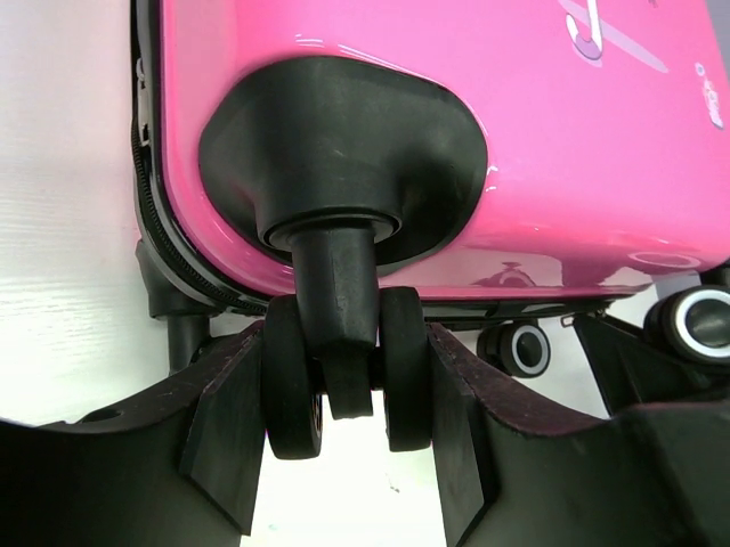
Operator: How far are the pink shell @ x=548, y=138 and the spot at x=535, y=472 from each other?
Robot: 15.1 centimeters.
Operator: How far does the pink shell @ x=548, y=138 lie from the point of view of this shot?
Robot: 17.5 centimeters.
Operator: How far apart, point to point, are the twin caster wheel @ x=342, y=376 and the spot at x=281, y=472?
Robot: 23.7 centimeters.
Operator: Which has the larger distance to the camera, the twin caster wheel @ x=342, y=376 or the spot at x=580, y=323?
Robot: The spot at x=580, y=323.
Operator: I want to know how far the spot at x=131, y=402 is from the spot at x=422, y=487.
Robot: 35.4 centimeters.
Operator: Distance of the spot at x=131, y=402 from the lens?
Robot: 8.6 centimeters.
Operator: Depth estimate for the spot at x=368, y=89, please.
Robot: 12.0 centimeters.
